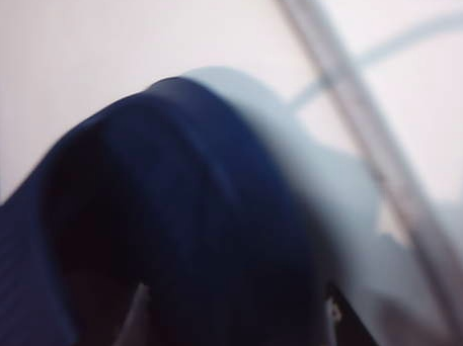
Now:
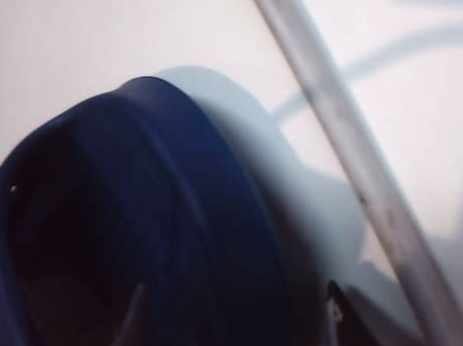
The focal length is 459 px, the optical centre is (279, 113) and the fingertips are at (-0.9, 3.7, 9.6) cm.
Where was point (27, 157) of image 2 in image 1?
[61, 157]
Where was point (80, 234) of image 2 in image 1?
[112, 227]
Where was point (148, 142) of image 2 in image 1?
[181, 135]
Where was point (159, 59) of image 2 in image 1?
[182, 61]
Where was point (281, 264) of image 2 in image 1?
[306, 243]
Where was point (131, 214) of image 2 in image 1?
[160, 208]
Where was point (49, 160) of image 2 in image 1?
[81, 159]
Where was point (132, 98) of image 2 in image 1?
[164, 97]
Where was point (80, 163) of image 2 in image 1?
[111, 160]
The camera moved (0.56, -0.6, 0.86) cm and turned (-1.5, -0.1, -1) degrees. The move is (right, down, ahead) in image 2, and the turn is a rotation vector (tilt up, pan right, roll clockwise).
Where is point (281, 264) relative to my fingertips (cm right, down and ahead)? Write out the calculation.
In image 1: (306, 243)
Lens distortion: small
Corrected for the turn = (306, 243) rotated by (1.5, 0.1, 1) degrees = (304, 231)
Disparity in y = 231 - 264 = -33 px
Pixels from centre = 231 - 113 = 118 px
Depth = (focal length × move down - pixels from centre × move ahead) / disparity = (459 × (-0.6) - 118 × 0.86) / (-33) = (-275.4 - 101.48) / (-33) = -376.88 / (-33) = 11.4 cm
Right of the camera = (x - centre x) × depth / focal length = (281 - 279) × 11.4 / 459 = 0.0 cm
Down from the camera = (y - centre y) × depth / focal length = (264 - 113) × 11.4 / 459 = 3.8 cm
Offset = (right, down, depth) - fingertips = (0.0, 3.8, 11.4) - (-0.9, 3.7, 9.6) = (0.9, 0.1, 1.8) cm
Between the fingers? no
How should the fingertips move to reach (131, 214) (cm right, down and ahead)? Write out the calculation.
In image 1: (160, 208)
Lens distortion: small
Corrected for the turn = (160, 208) rotated by (1.5, 0.1, 1) degrees = (160, 193)
Disparity in x = 160 - 131 = 29 px
Pixels from centre = 160 - 279 = -119 px
Depth = (focal length × move right - pixels from centre × move ahead) / disparity = (459 × 0.56 - (-119) × 0.86) / 29 = (257.04 - (-102.34)) / 29 = 359.38 / 29 = 12.4 cm
Right of the camera = (x - centre x) × depth / focal length = (131 - 279) × 12.4 / 459 = -4.0 cm
Down from the camera = (y - centre y) × depth / focal length = (214 - 113) × 12.4 / 459 = 2.7 cm
Offset = (right, down, depth) - fingertips = (-4.0, 2.7, 12.4) - (-0.9, 3.7, 9.6) = (-3.1, -1.0, 2.8) cm
Between the fingers? no
